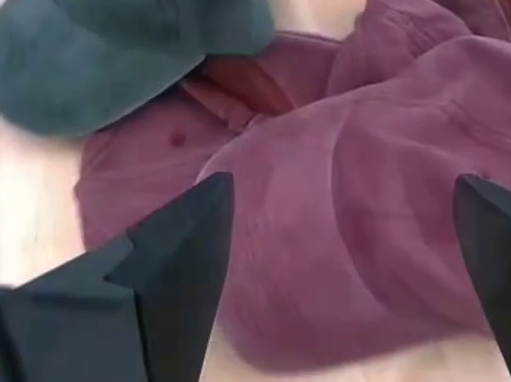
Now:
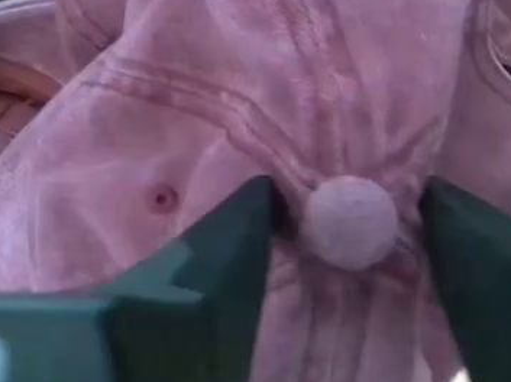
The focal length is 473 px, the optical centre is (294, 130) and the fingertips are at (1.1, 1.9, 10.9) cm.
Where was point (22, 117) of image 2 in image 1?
[244, 115]
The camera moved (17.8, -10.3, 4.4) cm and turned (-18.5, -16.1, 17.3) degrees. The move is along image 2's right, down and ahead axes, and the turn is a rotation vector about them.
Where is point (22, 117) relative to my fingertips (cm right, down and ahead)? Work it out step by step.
Same point in image 1: (244, 115)
Lens distortion: small
Without the rotation = (244, 115) rotated by (18.5, 16.1, -17.3) degrees = (351, -48)
Shift in x = 351 − 22 = 329 px
Pixels from centre = 351 − 294 = 57 px
Depth = (focal length × move right − pixels from centre × move ahead) ÷ shift = (473 × 17.8 − 57 × 4.4) ÷ 329 = (8419.4 − 250.8) ÷ 329 = 8168.6 ÷ 329 = 24.8 cm
Right of the camera ≈ -14.4 cm
Down from the camera ≈ -0.6 cm
From the fingertips = (right, down, depth) − fingertips = (-14.4, -0.6, 24.8) − (1.1, 1.9, 10.9) = (-15.5, -2.5, 13.9) cm
Between the fingers? no
